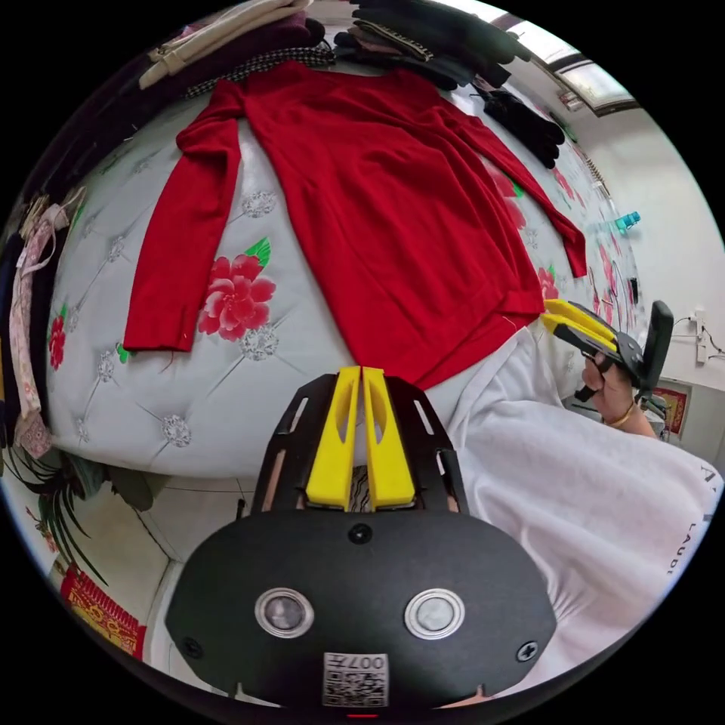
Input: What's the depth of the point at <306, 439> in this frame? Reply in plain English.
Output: Its depth is about 77 mm.
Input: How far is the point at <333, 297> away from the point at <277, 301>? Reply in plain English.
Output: Best guess: 45 mm.
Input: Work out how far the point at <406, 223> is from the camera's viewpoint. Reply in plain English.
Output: Roughly 170 mm from the viewpoint.
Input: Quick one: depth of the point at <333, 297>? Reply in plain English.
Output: It's 163 mm away.
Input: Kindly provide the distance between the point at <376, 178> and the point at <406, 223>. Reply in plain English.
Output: Just about 59 mm.
